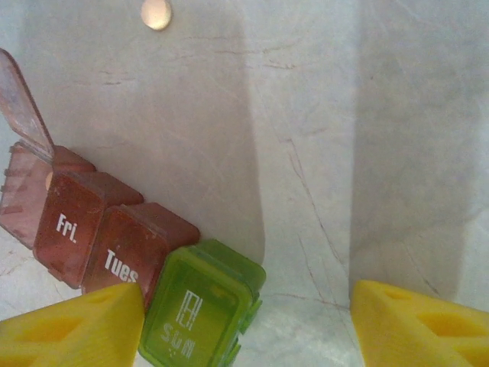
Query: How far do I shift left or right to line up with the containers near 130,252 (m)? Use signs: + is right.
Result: -0.037
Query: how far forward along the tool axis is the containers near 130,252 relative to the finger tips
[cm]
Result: 0.9
